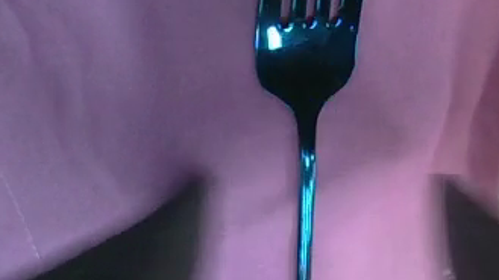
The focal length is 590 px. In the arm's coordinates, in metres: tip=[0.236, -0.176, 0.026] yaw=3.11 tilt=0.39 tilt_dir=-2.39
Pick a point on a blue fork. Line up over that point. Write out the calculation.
Blue fork: pixel (304, 49)
Where the gripper would land: (310, 166)
Error right in the picture ≈ -0.001 m
Error up in the picture ≈ 0.037 m
Picture right, in the arm's axes = (cos(yaw), sin(yaw)) = (cos(3.11), sin(3.11)) = (-1.000, 0.032)
Picture up, in the arm's axes = (-sin(yaw), cos(yaw)) = (-0.032, -1.000)
Move = error right × picture right + error up × picture up = -0.001 × (-1.000, 0.032) + 0.037 × (-0.032, -1.000) = (0.000, -0.037) m
Goal = tip + move = (0.236, -0.176) + (0.000, -0.037) = (0.236, -0.213) m
Length of the move = √(0.000² + (-0.037)²) = 0.037 m
Lined up before the move (within 0.02 m)? 0.037 ≥ 0.02, so no
